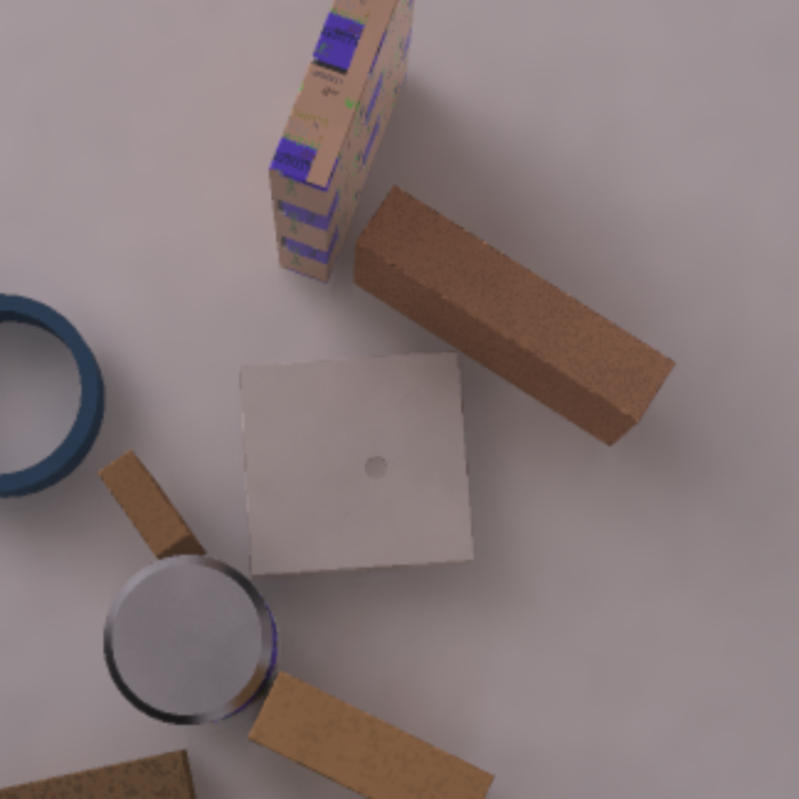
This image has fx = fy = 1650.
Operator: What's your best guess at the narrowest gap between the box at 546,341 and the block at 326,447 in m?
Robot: 0.005 metres
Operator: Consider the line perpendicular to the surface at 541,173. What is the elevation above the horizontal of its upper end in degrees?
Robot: 90 degrees
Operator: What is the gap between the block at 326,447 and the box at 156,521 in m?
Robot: 0.021 metres
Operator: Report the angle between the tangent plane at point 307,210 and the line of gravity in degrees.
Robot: 0 degrees
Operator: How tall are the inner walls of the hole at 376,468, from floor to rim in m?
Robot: 0.003 metres
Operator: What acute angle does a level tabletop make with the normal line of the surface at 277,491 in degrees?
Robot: 90 degrees
